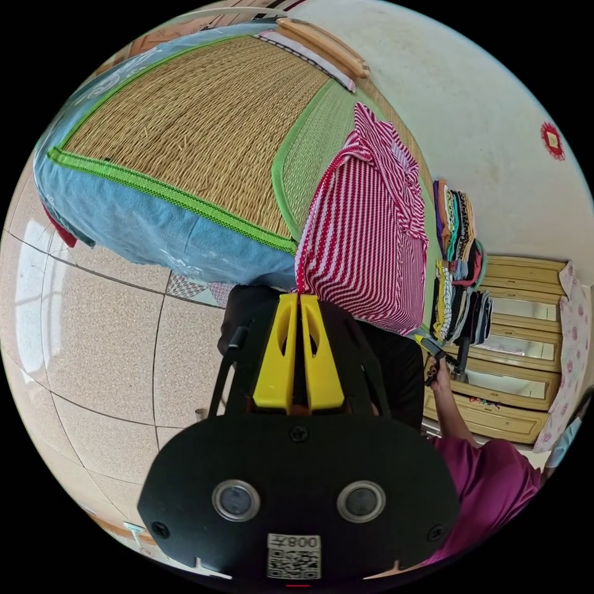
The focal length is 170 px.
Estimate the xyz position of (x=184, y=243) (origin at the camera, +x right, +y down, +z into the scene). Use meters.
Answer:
(-0.177, -0.090, 0.226)

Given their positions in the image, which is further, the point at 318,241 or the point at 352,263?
the point at 352,263

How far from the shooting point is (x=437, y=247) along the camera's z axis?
1.051 metres

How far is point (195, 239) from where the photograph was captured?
0.217 meters

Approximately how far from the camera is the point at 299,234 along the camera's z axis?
0.266 m

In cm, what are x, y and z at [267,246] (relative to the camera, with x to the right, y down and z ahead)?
(-4.7, -8.4, 25.3)

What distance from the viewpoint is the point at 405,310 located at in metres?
0.595

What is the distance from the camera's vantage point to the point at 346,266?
0.352 m

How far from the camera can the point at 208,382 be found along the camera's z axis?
906 mm

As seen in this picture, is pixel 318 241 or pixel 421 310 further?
pixel 421 310

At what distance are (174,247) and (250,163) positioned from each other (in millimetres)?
183

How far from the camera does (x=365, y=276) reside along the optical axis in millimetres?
403

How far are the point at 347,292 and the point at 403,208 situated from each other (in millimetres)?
437

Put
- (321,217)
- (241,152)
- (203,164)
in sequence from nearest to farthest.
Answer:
1. (203,164)
2. (241,152)
3. (321,217)

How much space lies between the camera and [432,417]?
172.7 cm

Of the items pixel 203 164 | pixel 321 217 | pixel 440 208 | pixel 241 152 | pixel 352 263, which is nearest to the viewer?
pixel 203 164

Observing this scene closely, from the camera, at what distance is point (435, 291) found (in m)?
0.978

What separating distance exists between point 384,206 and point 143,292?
1069 millimetres

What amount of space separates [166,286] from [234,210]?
76.5 centimetres

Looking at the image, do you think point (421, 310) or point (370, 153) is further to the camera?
point (421, 310)

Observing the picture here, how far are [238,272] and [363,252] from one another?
29.0cm

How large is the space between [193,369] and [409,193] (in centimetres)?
139.3

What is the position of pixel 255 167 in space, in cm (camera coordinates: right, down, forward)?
(-6.7, -20.9, 21.8)
